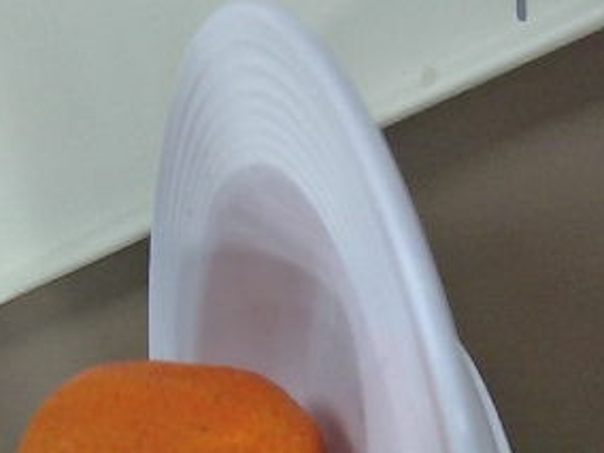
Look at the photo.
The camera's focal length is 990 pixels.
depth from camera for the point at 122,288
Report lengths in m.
I'd say 0.308 m.
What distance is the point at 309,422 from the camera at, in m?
It's 0.238 m away.
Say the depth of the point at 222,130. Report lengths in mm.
About 237 mm.
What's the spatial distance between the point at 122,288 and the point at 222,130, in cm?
Roughly 9.0 cm.
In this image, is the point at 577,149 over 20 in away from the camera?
nope
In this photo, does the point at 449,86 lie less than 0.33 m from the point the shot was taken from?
yep
